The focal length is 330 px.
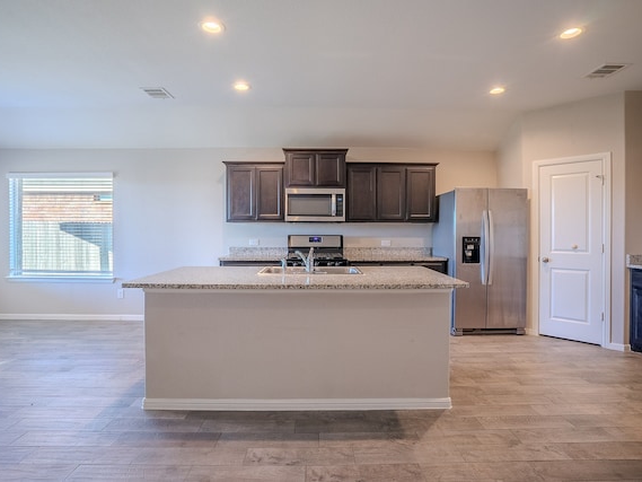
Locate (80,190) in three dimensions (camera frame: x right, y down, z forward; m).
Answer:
(-3.48, -0.73, 4.65)

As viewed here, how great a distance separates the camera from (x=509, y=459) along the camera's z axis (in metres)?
1.84

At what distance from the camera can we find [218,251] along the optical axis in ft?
15.6

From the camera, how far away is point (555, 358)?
3355mm

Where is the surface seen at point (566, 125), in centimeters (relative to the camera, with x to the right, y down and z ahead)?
(284, -133, 394)

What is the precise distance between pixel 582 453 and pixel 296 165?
148 inches

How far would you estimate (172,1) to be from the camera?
2.09 metres

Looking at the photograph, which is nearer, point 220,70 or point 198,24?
point 198,24

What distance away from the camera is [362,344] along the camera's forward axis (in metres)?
2.32

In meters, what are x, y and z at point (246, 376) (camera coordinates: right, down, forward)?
(-0.52, 0.95, 2.29)

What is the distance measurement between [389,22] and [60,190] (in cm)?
490

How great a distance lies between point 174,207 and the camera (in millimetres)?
4720

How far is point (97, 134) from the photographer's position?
14.4ft

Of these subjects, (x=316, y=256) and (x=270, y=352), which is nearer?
(x=270, y=352)

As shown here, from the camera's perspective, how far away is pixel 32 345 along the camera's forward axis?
3492 millimetres

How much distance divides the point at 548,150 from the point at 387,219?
6.70 feet

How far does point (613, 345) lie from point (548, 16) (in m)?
3.37

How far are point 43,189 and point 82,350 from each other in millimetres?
2726

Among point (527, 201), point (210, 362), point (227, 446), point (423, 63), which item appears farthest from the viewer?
point (527, 201)

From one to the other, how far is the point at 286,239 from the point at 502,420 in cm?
333

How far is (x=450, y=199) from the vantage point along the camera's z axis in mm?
4200

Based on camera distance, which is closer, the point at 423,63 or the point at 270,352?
the point at 270,352

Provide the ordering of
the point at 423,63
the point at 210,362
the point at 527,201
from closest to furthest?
the point at 210,362, the point at 423,63, the point at 527,201
